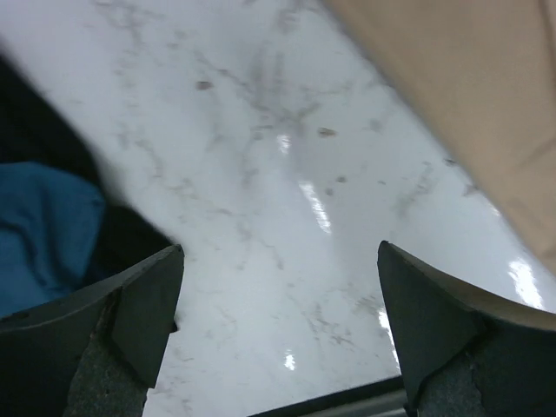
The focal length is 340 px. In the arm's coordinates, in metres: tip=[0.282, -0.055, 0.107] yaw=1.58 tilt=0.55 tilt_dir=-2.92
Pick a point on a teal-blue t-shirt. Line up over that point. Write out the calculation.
Teal-blue t-shirt: pixel (39, 235)
Spot straight below the gripper: (298, 189)
Offset right in the image: about -0.174 m
Offset up in the image: about -0.026 m
Image right, in the arm's axes = (cos(yaw), sin(yaw)) = (cos(1.58), sin(1.58)) = (-0.009, 1.000)
Image up, in the arm's axes = (-sin(yaw), cos(yaw)) = (-1.000, -0.009)
Move = offset right * image right + offset up * image up = -0.174 * (-0.009, 1.000) + (-0.026) * (-1.000, -0.009) = (0.028, -0.174) m
Goal = tip + move = (0.282, -0.055) + (0.028, -0.174) = (0.310, -0.229) m
Length of the move = sqrt(0.028^2 + (-0.174)^2) = 0.176 m
Lined up before moving (within 0.02 m)? 0.176 >= 0.02, so no
